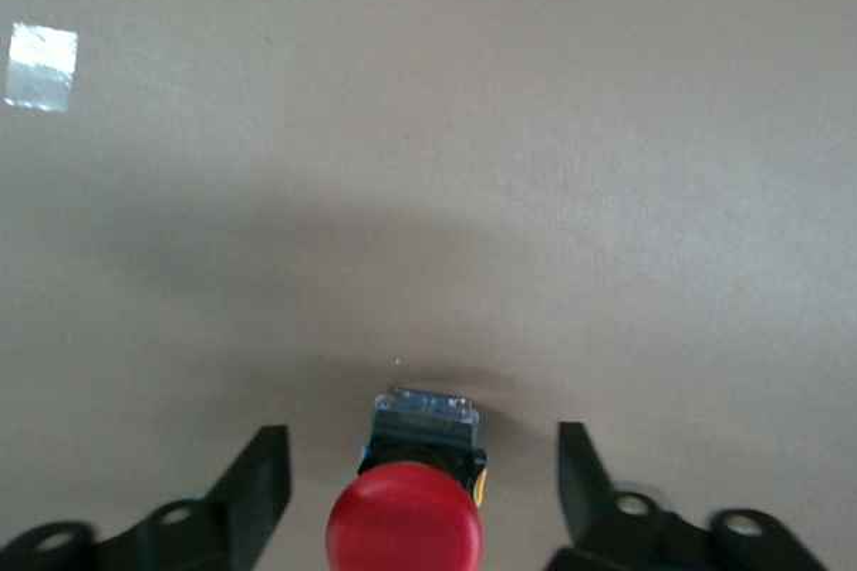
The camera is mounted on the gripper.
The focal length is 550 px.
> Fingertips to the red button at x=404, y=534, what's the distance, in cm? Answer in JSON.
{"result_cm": 3.3}
